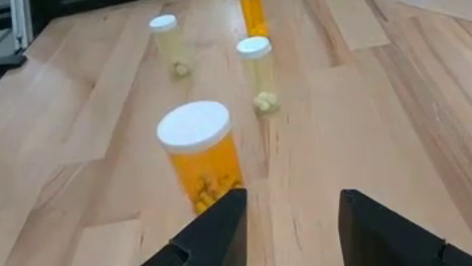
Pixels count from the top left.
To grasp the white cap seen at (194, 127), the gripper must open about 44 mm.
The bottle seen at (253, 48) and the white cap seen at (194, 127) sit about 107 mm from each other.
Checking the white cap seen at (194, 127) against the bottle seen at (253, 48), the one with less depth is the white cap.
